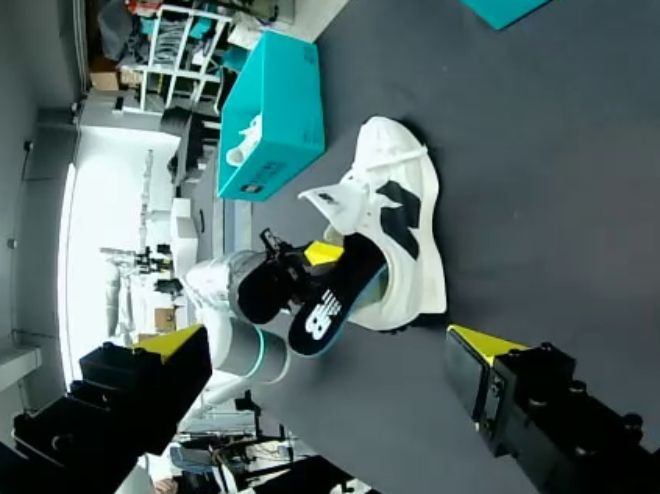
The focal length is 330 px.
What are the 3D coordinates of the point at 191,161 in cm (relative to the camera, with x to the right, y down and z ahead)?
(-159.9, -95.6, 343.1)

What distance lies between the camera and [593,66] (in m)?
0.204

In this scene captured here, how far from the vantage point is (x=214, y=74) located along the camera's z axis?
3.711 metres

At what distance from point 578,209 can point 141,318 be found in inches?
190.50

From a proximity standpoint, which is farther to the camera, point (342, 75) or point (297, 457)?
point (297, 457)

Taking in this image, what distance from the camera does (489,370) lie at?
0.249ft

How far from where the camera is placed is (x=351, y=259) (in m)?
0.363

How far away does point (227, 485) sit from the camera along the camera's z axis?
66.05 inches

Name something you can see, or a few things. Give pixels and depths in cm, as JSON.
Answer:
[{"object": "white shoe", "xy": [398, 218], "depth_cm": 37.8}]

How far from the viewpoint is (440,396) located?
38.3 cm

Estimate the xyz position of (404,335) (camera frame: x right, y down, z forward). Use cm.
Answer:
(10.5, 12.8, 44.7)

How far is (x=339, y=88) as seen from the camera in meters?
0.601

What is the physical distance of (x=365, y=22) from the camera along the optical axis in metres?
0.518

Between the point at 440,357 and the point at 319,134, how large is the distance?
1.566 feet

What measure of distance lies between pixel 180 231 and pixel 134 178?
10.159 ft

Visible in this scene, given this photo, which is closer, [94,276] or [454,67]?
[454,67]

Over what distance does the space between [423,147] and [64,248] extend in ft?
17.115

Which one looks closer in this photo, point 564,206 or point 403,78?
point 564,206
